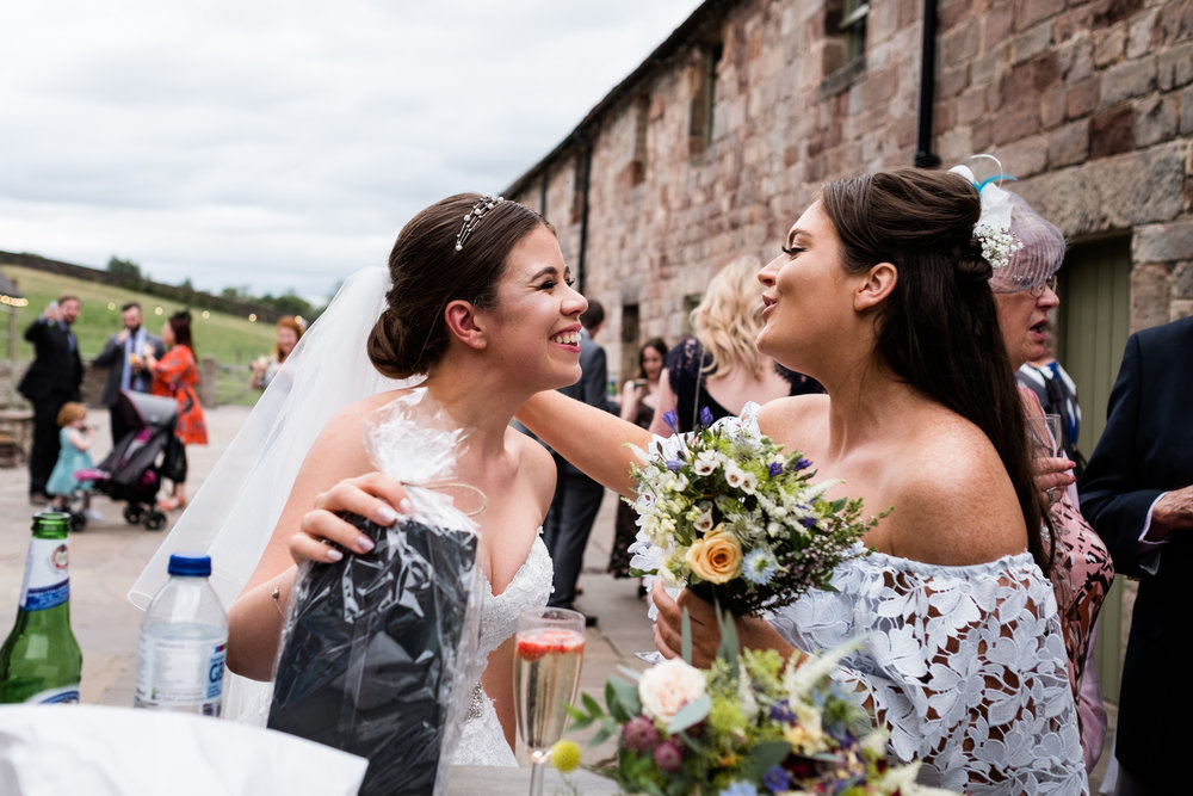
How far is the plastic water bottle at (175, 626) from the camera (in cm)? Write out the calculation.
Endpoints: (191, 554), (178, 711)
Real size ≈ 21.5 cm
Size in the image = sqrt((191 - 178)^2 + (711 - 554)^2) = 158 px
Focal length ≈ 950 px
Distance = focal length * real size / size in the image = 950 * 21.5 / 158 = 129.3 cm
